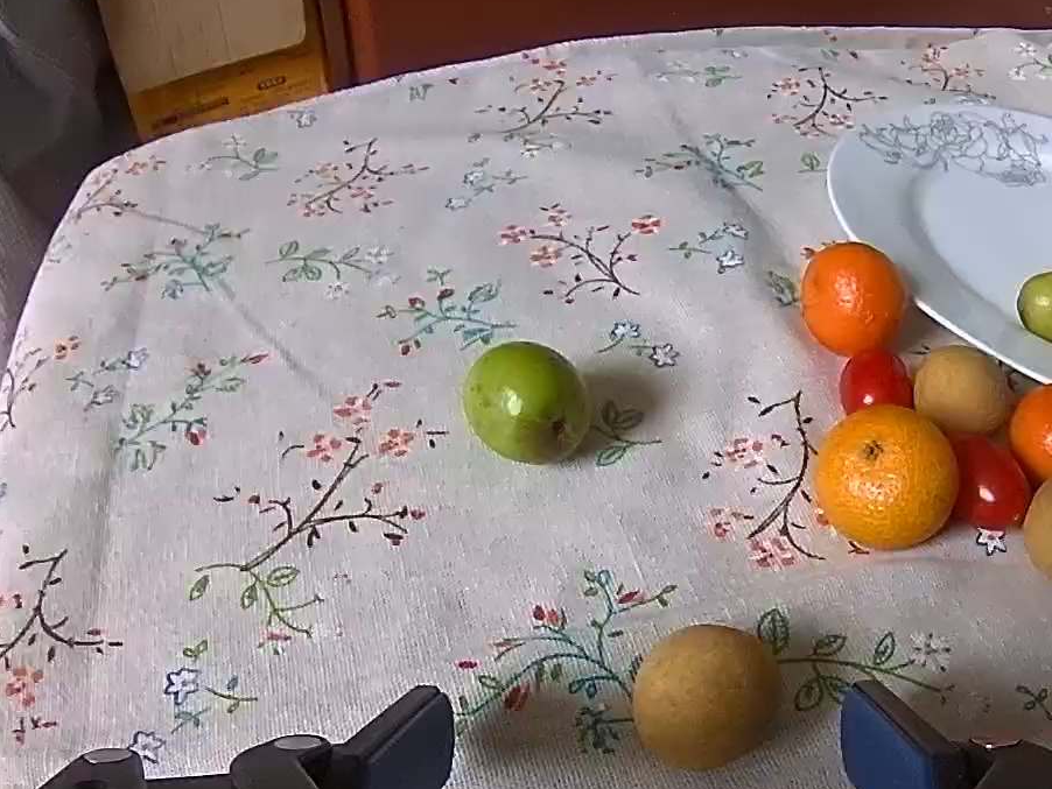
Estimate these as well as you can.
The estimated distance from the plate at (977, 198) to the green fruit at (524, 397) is 216mm.
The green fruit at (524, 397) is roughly 33mm across.
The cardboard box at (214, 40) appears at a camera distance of 416mm.
